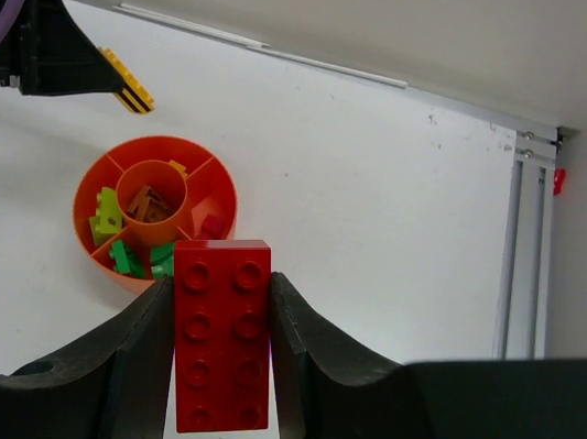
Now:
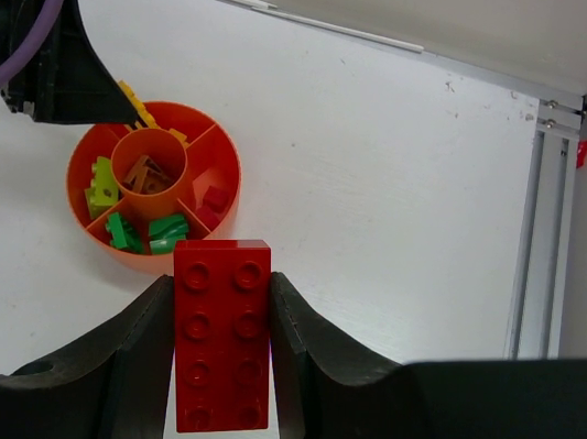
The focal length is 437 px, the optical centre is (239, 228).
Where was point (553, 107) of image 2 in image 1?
[530, 138]
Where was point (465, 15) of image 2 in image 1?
[444, 54]
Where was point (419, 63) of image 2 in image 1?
[403, 97]
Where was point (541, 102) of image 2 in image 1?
[518, 134]
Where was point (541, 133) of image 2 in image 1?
[519, 162]
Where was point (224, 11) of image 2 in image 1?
[220, 50]
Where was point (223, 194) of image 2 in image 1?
[220, 221]
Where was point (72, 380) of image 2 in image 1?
on the gripper
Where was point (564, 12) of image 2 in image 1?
[533, 53]
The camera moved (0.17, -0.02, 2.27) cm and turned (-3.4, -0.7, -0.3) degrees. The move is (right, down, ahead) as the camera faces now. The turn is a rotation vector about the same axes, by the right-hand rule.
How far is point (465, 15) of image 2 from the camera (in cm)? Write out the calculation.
In image 1: (444, 54)
Lens distortion: small
Without the rotation = (444, 54) rotated by (3.4, 0.7, 0.3) degrees = (457, 23)
Parallax in x = 457 − 465 = -8 px, too small to triangulate
Depth by eye ≈ 51.2 cm
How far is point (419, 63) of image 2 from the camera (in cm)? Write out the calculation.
In image 1: (403, 97)
Lens distortion: small
Without the rotation = (403, 97) rotated by (3.4, 0.7, 0.3) degrees = (413, 68)
Parallax in x = 413 − 419 = -6 px, too small to triangulate
Depth by eye ≈ 53.7 cm
